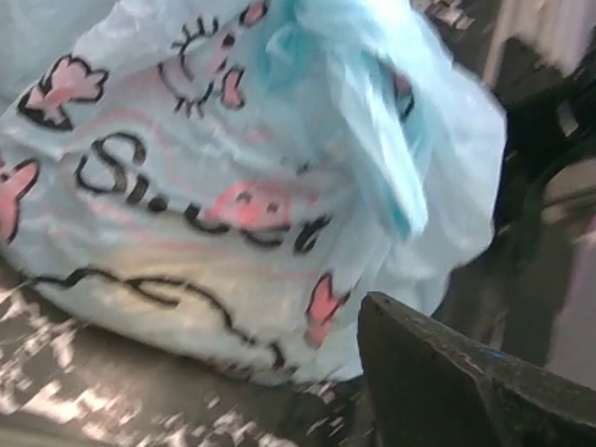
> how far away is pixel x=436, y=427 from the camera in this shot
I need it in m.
Approx. 0.111 m
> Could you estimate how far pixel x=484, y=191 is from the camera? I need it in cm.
Approx. 24.2 cm
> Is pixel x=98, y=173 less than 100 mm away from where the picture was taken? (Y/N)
N
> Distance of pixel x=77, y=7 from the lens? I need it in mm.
Approx. 258 mm
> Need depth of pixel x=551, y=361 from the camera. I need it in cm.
Approx. 51.9 cm
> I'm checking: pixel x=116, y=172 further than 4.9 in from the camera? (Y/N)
Y
